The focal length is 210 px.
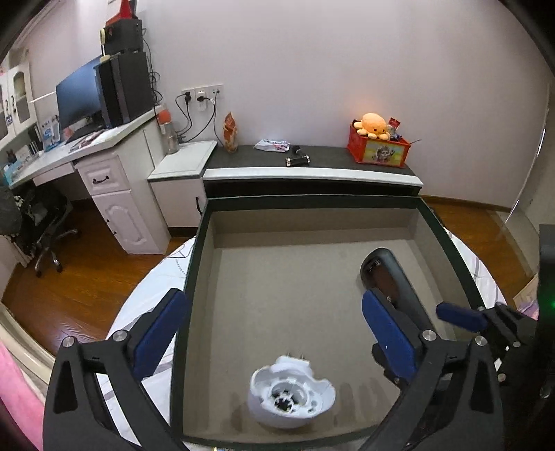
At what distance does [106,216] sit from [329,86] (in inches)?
55.58

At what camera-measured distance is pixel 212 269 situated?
8.92 inches

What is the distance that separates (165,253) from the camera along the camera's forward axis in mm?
1159

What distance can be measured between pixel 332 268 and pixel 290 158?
2.842 ft

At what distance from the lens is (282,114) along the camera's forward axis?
3.609ft

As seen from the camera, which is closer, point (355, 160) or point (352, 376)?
point (352, 376)

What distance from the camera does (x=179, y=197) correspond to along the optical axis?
103.3cm

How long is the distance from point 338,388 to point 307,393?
0.191ft

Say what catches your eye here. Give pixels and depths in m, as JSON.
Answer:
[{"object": "white desk", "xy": [104, 163], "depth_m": 0.684}, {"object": "red toy crate", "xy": [378, 149], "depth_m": 1.007}, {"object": "low dark shelf", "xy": [312, 163], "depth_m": 1.046}, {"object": "big dark-rimmed box", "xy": [194, 264], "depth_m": 0.179}, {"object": "white plug-in adapter", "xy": [290, 397], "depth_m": 0.107}]

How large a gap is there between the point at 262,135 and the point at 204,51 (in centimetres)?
62.3

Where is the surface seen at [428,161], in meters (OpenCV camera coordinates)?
(1.186, -0.512, 1.247)

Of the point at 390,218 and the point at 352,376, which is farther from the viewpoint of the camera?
the point at 390,218

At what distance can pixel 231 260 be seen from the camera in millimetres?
241

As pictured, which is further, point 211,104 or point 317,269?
point 211,104

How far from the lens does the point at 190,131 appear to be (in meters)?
1.14

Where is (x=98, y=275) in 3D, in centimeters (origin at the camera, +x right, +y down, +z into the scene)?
(-111.2, 30.1, 100.3)

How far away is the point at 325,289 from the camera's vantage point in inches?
8.41

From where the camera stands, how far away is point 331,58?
84.9cm
